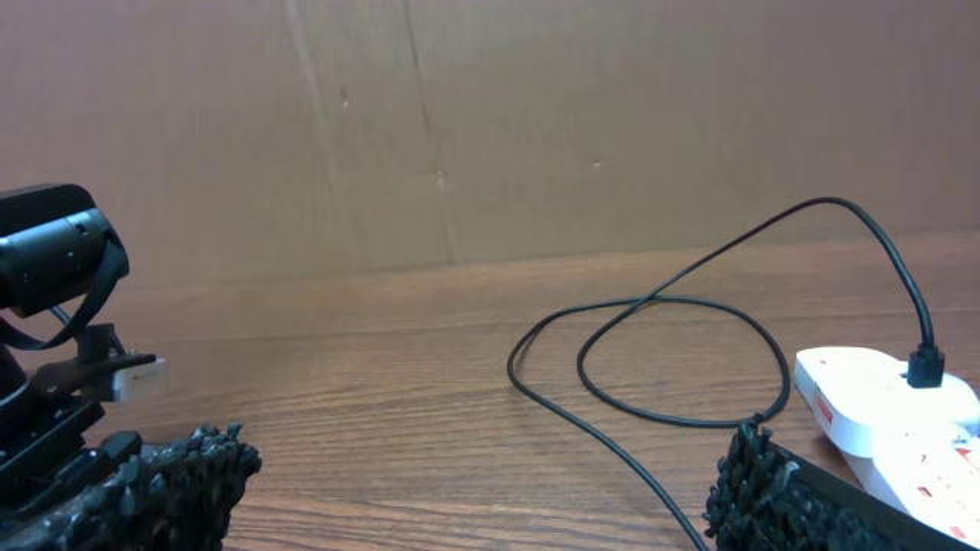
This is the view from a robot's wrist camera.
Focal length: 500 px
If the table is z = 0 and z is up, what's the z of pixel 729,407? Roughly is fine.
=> Its height is 0.00 m.
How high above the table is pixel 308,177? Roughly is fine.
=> Its height is 0.14 m.
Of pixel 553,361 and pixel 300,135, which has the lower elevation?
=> Pixel 553,361 is lower.
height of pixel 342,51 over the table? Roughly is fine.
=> Its height is 0.28 m.
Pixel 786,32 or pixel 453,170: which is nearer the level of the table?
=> It's pixel 453,170.
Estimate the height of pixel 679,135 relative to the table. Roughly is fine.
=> It's 0.13 m up.
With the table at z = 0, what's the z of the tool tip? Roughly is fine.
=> The tips are 0.19 m up.
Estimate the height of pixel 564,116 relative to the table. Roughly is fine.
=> Its height is 0.17 m.
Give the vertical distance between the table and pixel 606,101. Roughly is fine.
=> It's 0.18 m up.
